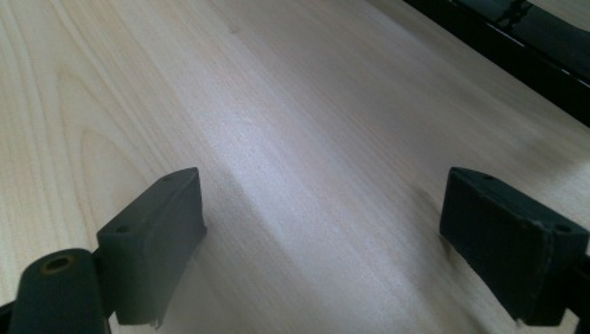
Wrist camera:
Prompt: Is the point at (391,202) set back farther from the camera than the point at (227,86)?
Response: no

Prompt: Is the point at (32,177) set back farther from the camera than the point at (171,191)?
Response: yes

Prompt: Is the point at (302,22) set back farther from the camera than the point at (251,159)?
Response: yes

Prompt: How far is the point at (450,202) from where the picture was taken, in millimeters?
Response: 85 mm

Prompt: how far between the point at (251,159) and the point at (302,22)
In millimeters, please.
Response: 82 mm

